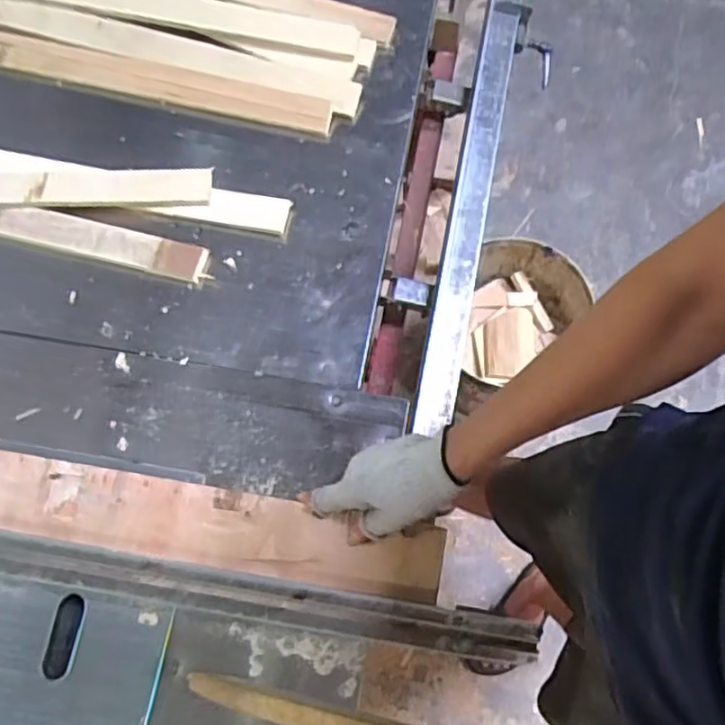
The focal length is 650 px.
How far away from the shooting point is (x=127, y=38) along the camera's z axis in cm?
81.4

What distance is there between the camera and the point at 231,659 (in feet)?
1.977

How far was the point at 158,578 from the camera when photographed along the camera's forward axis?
0.600 metres

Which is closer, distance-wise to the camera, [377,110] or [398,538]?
[398,538]

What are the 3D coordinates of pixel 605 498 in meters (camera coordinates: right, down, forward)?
(0.208, 0.117, 0.535)

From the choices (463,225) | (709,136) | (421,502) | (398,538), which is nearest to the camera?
(421,502)

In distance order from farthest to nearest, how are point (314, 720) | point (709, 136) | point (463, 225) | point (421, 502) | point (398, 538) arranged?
point (709, 136) → point (463, 225) → point (398, 538) → point (421, 502) → point (314, 720)

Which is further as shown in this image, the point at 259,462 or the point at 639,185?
the point at 639,185

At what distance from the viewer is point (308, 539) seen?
2.070 ft

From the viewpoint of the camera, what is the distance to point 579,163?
152.5 cm

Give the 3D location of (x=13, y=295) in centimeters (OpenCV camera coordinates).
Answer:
(-37.0, -6.9, 72.5)

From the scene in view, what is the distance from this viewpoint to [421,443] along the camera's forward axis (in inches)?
22.94

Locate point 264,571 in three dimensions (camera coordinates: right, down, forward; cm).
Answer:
(-9.3, 20.1, 61.7)

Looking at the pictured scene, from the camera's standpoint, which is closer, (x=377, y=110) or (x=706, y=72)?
(x=377, y=110)

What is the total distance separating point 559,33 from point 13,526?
1.553 m

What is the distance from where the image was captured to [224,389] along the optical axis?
2.268 ft

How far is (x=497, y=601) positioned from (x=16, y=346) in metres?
0.961

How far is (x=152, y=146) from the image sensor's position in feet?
2.588

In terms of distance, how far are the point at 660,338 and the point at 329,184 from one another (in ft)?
1.446

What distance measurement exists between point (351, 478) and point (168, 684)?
0.259 meters

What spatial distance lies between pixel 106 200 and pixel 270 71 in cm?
24.0

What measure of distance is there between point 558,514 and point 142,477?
42.1 cm

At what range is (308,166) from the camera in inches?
30.10
